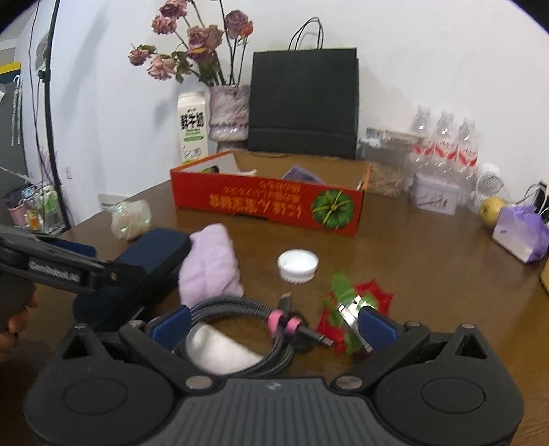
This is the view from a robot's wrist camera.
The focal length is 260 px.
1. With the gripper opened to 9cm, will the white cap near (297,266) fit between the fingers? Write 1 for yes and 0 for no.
1
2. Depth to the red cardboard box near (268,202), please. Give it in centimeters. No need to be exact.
37cm
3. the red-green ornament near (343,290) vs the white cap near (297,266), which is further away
the white cap
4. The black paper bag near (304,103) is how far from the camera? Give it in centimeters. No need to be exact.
49cm
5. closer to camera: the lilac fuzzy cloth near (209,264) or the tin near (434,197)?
the lilac fuzzy cloth
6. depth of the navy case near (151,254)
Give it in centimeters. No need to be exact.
22cm
